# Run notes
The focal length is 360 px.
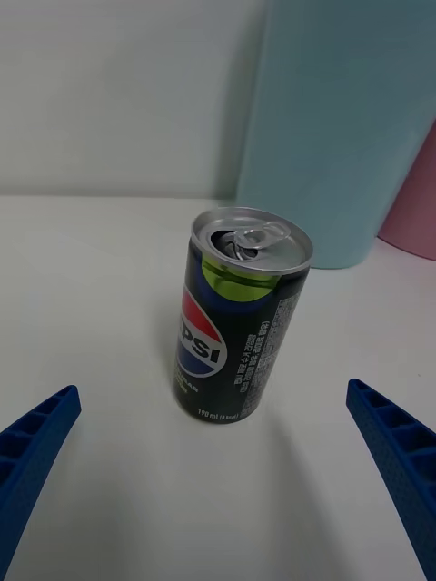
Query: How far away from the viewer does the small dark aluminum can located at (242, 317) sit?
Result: 144 mm
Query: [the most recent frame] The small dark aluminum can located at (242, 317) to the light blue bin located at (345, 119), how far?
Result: 200 mm
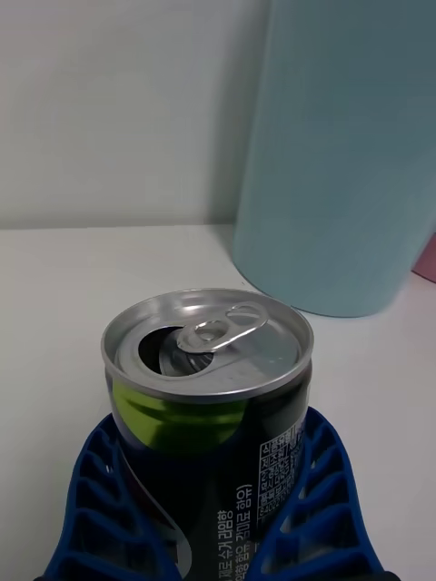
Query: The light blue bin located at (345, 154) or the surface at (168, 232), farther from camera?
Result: the surface at (168, 232)
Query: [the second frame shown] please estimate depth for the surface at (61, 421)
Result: 178 mm
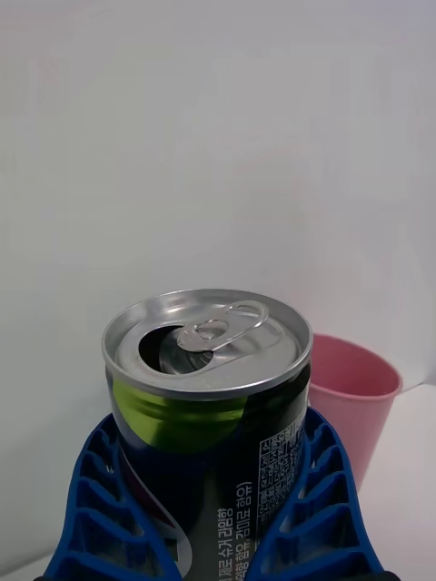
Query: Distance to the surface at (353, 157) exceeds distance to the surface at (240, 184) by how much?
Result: 96 mm
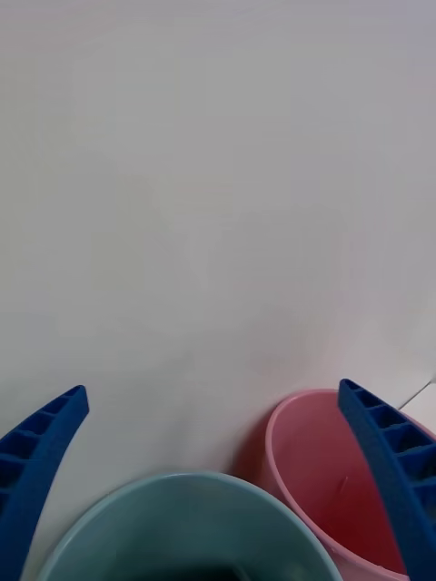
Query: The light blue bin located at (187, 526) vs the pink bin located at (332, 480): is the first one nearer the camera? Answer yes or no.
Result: yes
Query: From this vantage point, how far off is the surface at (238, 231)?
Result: 204 mm
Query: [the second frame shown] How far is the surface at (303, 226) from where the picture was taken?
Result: 240 mm
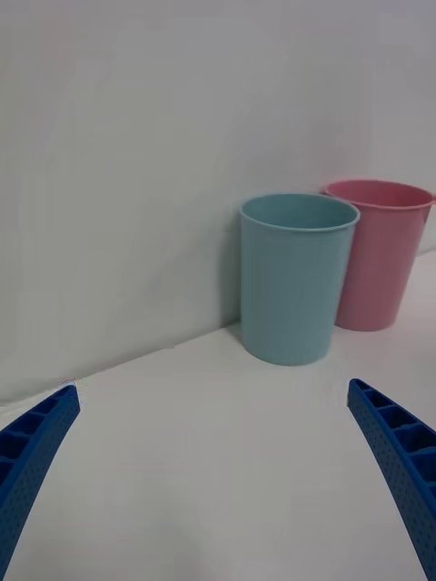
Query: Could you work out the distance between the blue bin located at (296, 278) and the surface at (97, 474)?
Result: 336 mm
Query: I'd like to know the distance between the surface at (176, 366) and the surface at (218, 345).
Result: 82 mm
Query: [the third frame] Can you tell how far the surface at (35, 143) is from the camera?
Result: 266 mm
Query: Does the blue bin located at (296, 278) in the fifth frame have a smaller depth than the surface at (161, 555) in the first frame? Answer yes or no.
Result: no
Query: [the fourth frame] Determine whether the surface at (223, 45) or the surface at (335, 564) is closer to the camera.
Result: the surface at (223, 45)
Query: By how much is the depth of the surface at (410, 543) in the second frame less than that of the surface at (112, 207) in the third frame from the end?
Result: 164 mm
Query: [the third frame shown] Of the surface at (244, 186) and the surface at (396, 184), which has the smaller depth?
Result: the surface at (244, 186)
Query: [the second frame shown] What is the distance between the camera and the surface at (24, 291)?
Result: 250 mm
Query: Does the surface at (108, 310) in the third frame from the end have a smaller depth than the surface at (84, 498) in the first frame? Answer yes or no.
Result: no
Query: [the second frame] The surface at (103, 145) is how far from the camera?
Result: 294 mm
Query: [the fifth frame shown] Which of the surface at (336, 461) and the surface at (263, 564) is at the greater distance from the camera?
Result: the surface at (336, 461)
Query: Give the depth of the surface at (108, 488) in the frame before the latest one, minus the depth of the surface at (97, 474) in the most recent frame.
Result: -178 mm
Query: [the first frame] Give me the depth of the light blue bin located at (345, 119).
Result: 261 mm
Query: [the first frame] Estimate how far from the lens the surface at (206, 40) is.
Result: 330 mm
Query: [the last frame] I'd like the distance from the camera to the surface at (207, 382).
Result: 522 mm
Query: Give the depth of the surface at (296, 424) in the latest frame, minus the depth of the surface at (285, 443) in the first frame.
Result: 267 mm
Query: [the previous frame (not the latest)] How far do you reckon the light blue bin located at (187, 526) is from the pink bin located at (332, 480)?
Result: 187 mm
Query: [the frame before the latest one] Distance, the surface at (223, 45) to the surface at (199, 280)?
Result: 111 mm
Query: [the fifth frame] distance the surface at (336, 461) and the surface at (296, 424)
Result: 66 mm
